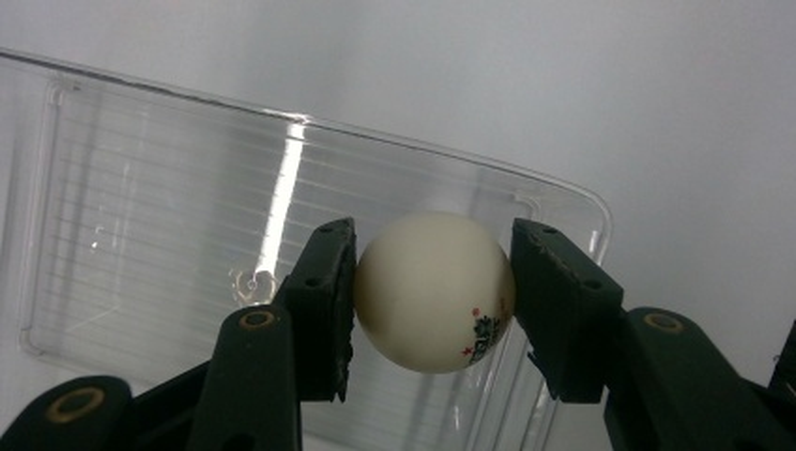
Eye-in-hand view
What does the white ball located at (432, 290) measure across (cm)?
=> Looks like 3cm.
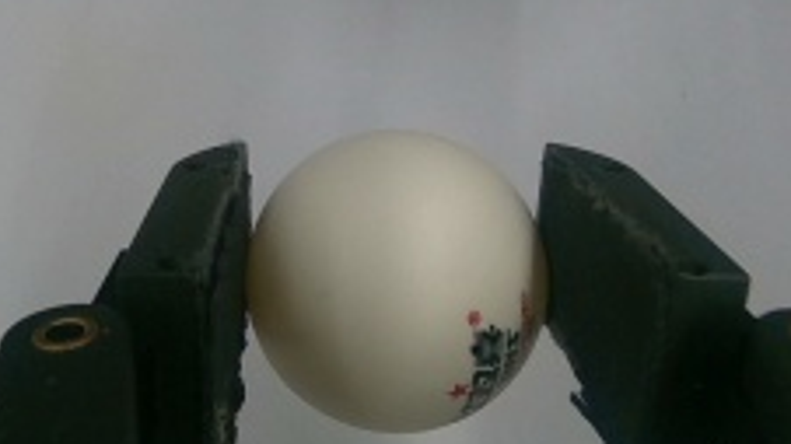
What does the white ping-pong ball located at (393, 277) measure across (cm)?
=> Looks like 3cm.
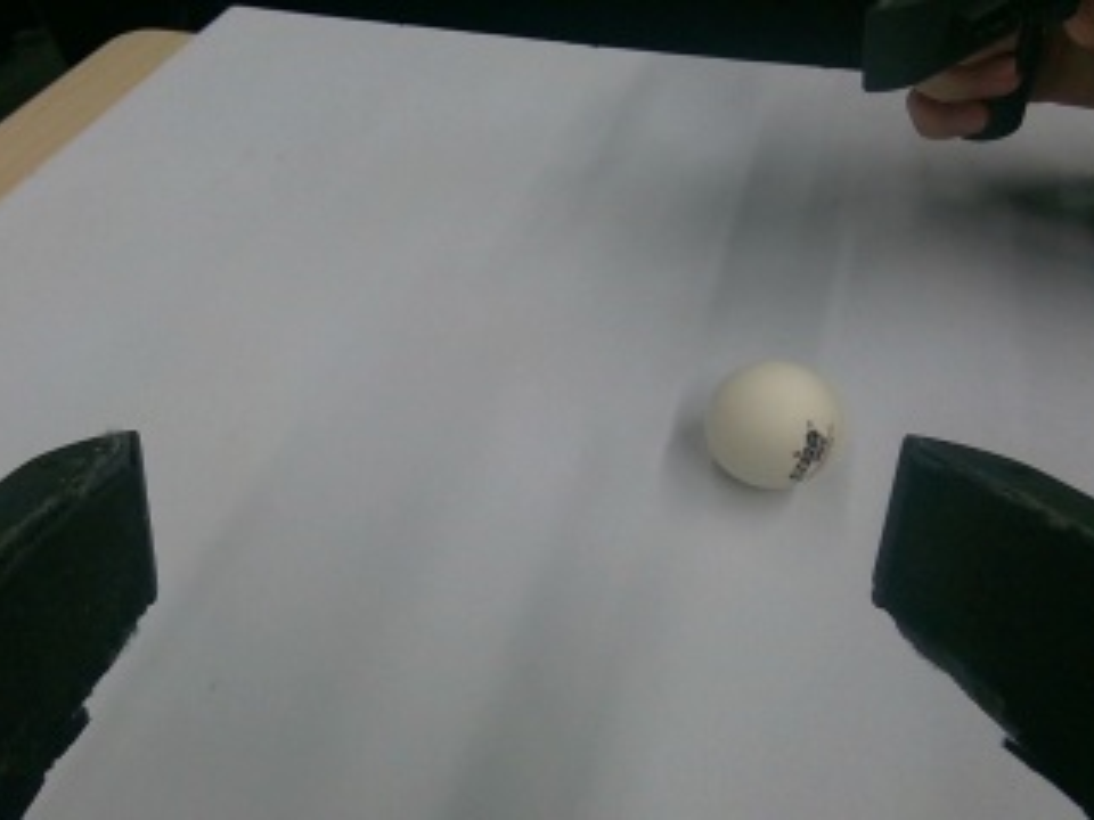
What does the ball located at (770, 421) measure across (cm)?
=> Looks like 4cm.
